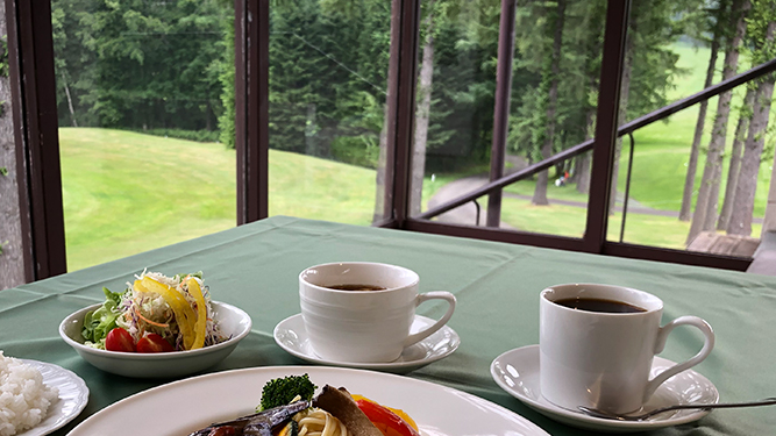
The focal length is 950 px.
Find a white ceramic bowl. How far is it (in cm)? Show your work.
Pixel: (166, 359)
Endpoints: (66, 343), (243, 338)
Apparent span = sqrt((243 - 66)^2 + (343 - 338)^2) = 177 px
Physical span ≈ 12.3 cm
Depth = focal length * physical span / apparent span = 950 * 12.3 / 177 = 66.0 cm
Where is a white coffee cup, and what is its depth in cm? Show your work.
Pixel: (606, 347)
Endpoints: (539, 347), (711, 347)
Apparent span = 711 - 539 = 172 px
Physical span ≈ 10.9 cm
Depth = focal length * physical span / apparent span = 950 * 10.9 / 172 = 60.2 cm
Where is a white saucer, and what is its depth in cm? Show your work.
Pixel: (669, 393)
Endpoints: (490, 374), (718, 400)
Apparent span = sqrt((718 - 490)^2 + (400 - 374)^2) = 229 px
Physical span ≈ 15.6 cm
Depth = focal length * physical span / apparent span = 950 * 15.6 / 229 = 64.7 cm
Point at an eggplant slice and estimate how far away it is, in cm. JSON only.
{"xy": [242, 428], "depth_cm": 53.8}
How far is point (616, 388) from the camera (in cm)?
60.3
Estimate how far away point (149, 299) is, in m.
0.708
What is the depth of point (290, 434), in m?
0.522
